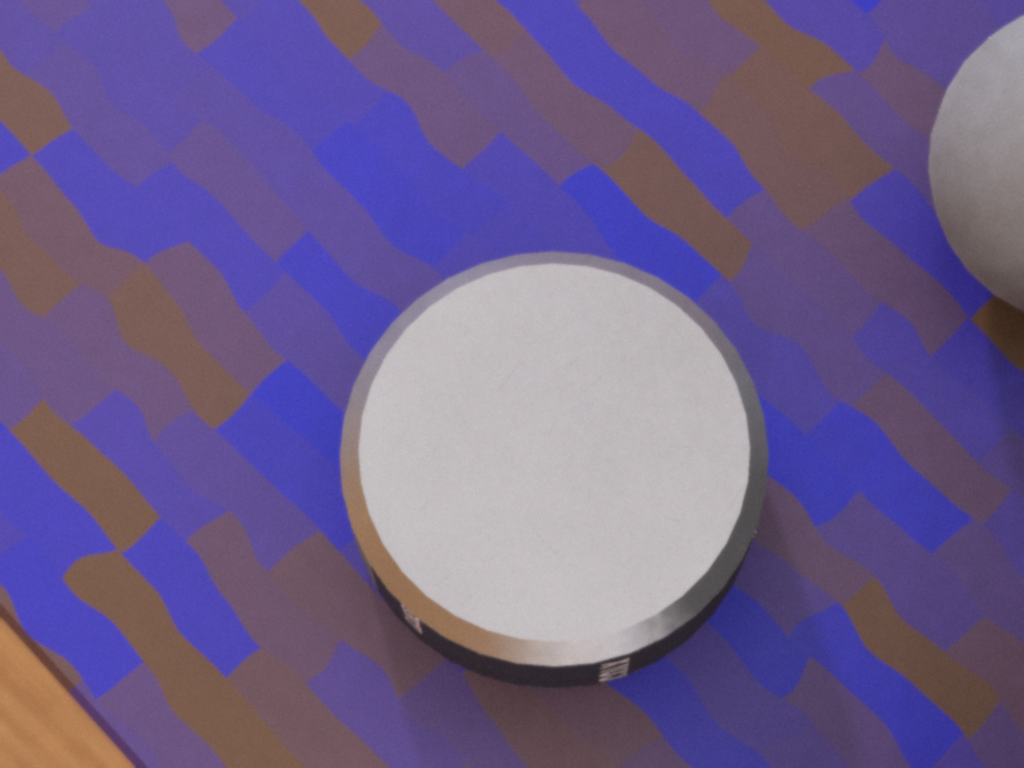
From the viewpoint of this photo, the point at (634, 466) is 48.0 cm away.
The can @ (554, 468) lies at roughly 48.0 cm from the camera.
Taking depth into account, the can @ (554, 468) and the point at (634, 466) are 1.6 cm apart.
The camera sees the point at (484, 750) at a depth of 50.0 cm.
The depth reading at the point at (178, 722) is 50.2 cm.
